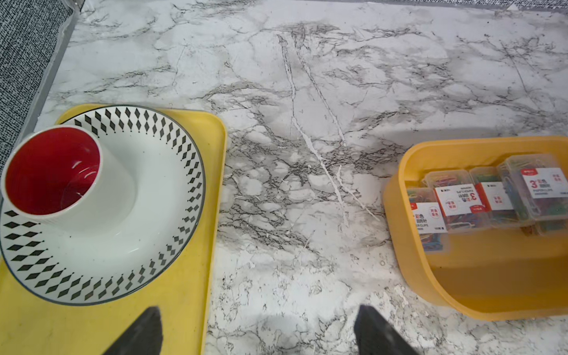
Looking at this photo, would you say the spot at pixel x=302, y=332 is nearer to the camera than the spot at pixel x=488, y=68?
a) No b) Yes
b
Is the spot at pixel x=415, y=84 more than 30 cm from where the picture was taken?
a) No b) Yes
b
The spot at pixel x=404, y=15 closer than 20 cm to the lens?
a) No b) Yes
a
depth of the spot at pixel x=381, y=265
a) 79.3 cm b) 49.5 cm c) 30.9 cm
c
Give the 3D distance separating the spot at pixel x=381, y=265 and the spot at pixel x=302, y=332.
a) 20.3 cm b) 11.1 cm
b
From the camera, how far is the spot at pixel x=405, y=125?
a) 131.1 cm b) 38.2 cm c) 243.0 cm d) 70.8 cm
b
